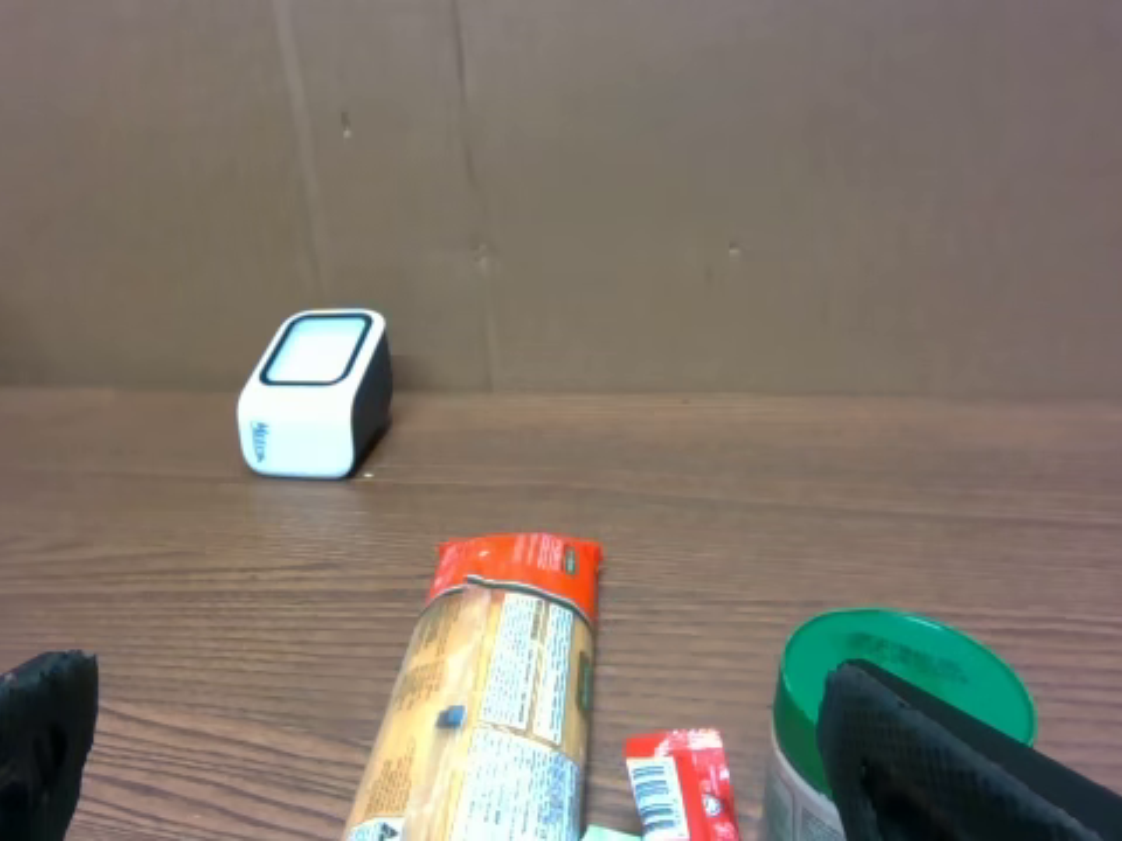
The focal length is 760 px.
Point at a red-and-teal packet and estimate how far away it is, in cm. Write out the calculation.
Position in the image: (679, 783)
Edges: (633, 793), (731, 781)
Size in pixels = sqrt((731 - 633)**2 + (793 - 781)**2) = 99 px
Actual size ~ 3.2 cm
Depth = focal length * actual size / size in pixels = 760 * 3.2 / 99 = 24.6 cm
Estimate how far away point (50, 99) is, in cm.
66.1
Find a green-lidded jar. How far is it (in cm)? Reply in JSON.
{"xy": [952, 666], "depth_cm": 22.2}
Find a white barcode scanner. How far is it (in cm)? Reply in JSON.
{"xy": [314, 391], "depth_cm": 53.0}
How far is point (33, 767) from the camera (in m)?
0.083
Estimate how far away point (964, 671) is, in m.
0.221
